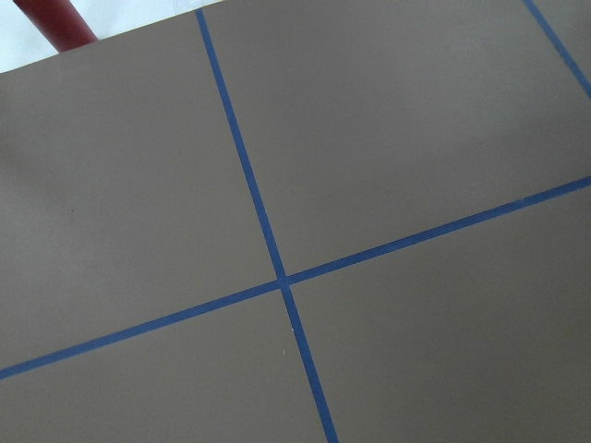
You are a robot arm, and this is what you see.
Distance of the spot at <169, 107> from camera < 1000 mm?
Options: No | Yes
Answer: Yes
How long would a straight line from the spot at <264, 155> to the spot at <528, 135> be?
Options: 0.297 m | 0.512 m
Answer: 0.297 m
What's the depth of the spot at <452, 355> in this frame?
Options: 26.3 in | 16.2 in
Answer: 16.2 in
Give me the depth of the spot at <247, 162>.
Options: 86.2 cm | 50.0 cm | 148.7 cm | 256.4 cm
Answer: 50.0 cm
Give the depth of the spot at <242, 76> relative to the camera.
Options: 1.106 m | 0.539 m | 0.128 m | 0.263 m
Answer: 0.539 m
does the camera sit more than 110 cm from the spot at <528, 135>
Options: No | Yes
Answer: No
